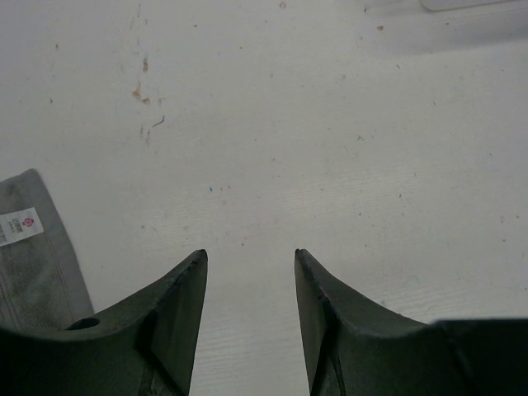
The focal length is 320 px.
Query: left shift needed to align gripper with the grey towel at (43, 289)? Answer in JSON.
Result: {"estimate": true}
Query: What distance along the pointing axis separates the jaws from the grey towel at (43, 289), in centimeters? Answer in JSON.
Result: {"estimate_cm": 6.0}
